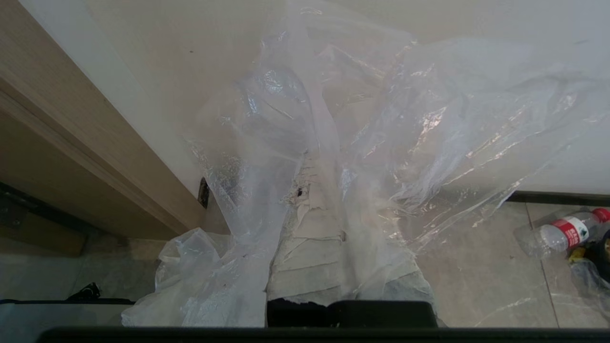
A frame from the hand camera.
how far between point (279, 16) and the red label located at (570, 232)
My estimate is 79.8 cm.
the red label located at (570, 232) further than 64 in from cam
no
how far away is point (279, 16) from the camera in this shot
35.6 cm from the camera.
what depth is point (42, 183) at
43.9 cm.
